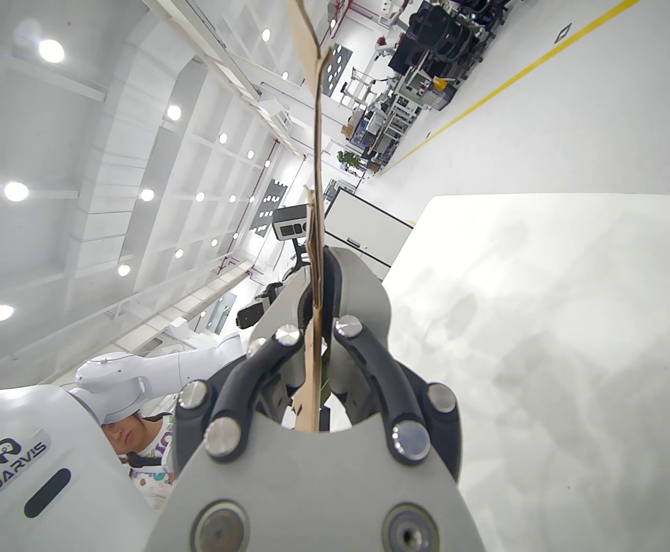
Checking the spot at pixel (169, 165) against the spot at pixel (69, 430), the farther from the camera turns out to be the spot at pixel (169, 165).
Taking depth into account, the spot at pixel (169, 165) and the spot at pixel (69, 430) are 488.2 cm apart.
The actual distance between the spot at pixel (474, 22) and the spot at pixel (143, 449) is close to 431.0 cm.
The spot at pixel (269, 404) appears at a camera distance of 7.5 cm.
